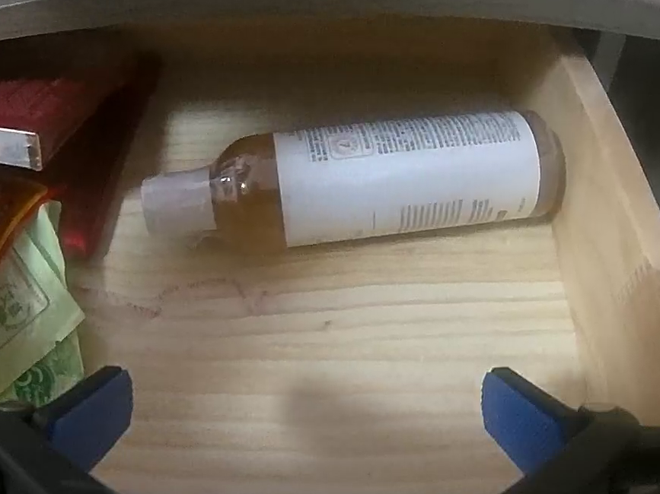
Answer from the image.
The white label at [444, 172]: how wide? (in cm)
Approximately 4.6 cm.

Planning a pinch grasp on the bottle: how wide is it? (in cm)
Approximately 4.6 cm.

What's the camera depth reading for the bottle? (in cm)
Approximately 21.5 cm.

Please tell me the depth of the wooden drawer at [314, 377] as seen from the camera. (in cm)
Approximately 21.2 cm.

